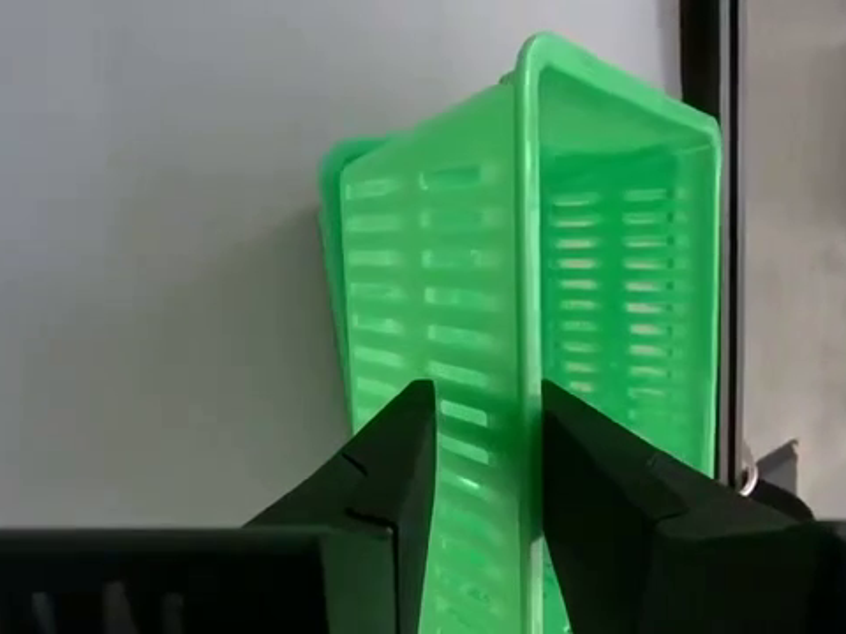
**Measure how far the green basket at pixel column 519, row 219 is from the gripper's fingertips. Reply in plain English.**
Straight-line range from the fingertips to the green basket at pixel column 519, row 219: 39 mm.

